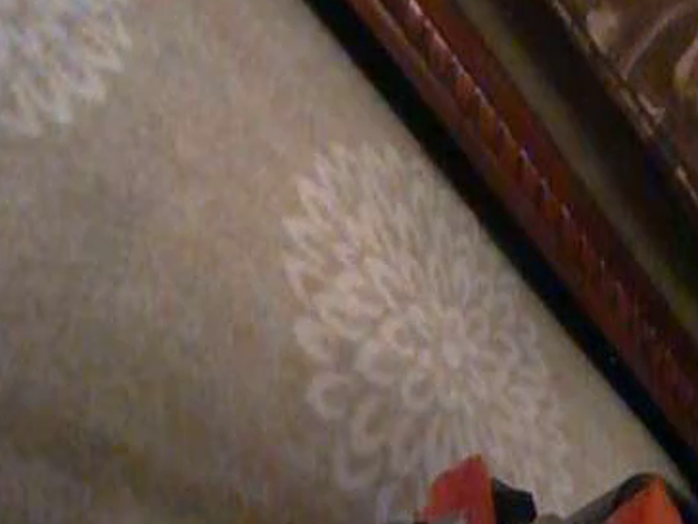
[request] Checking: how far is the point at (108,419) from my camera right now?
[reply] 43.5 centimetres
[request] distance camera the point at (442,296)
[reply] 73.4 centimetres
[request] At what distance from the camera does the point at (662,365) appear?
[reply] 82.7 centimetres
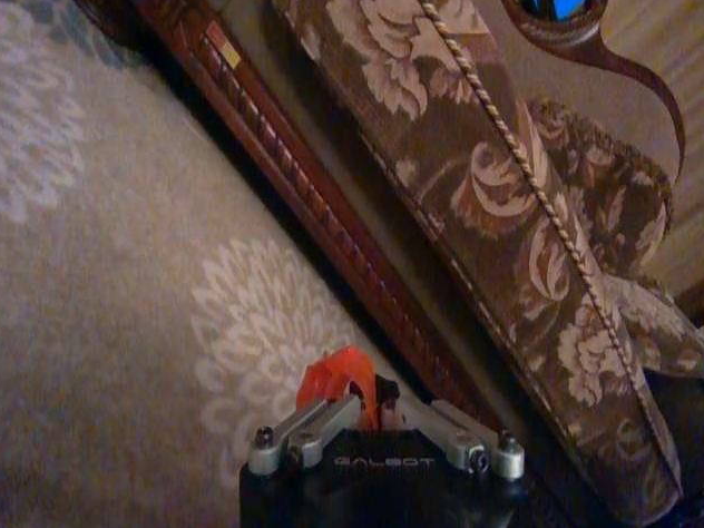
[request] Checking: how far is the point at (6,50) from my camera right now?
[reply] 44.0 centimetres
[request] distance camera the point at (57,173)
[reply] 42.2 centimetres
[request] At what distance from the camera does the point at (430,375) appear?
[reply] 81.4 centimetres
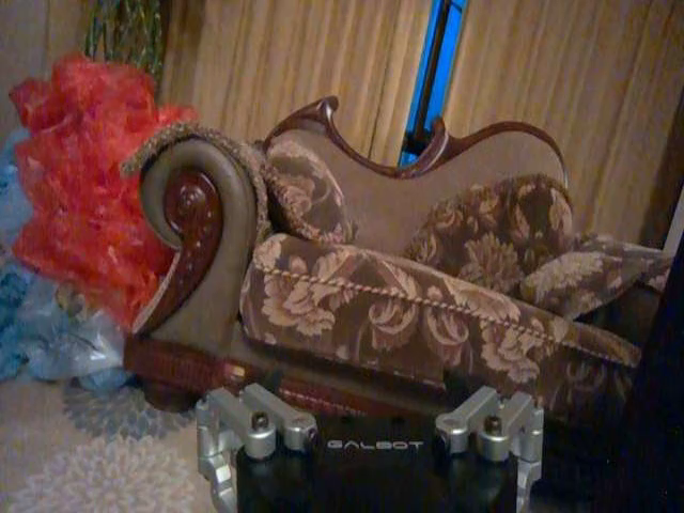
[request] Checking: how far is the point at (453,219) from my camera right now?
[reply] 160.4 centimetres
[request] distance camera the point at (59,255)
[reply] 94.1 centimetres
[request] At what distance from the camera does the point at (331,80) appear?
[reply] 230.9 centimetres
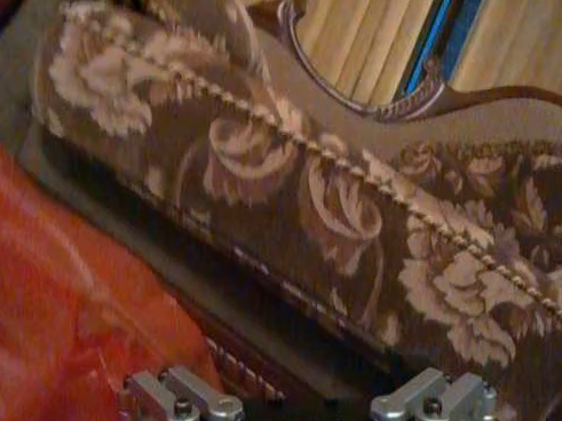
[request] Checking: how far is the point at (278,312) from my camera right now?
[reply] 64.5 centimetres
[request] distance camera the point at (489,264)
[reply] 55.5 centimetres
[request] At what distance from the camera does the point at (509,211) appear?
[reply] 115.8 centimetres
